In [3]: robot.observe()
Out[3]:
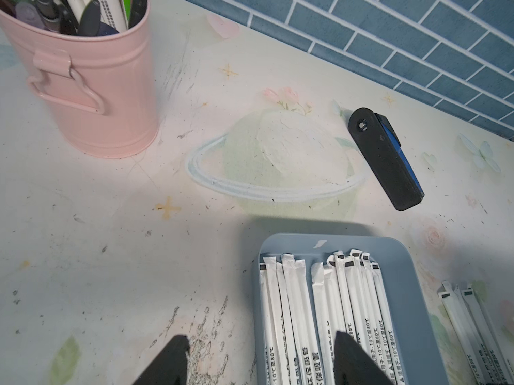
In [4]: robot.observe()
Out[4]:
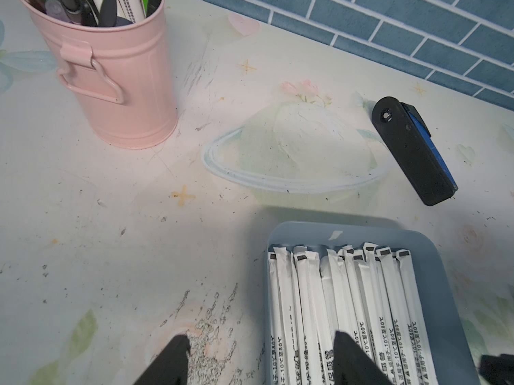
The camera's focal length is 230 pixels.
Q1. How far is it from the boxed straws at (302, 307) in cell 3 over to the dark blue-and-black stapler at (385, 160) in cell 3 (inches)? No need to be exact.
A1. The distance is about 10 inches.

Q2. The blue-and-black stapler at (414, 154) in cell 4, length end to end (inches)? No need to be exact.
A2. around 6 inches

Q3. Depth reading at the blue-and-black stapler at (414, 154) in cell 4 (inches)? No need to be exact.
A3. Maybe 12 inches.

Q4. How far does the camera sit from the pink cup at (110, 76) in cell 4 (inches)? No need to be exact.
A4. Approximately 7 inches.

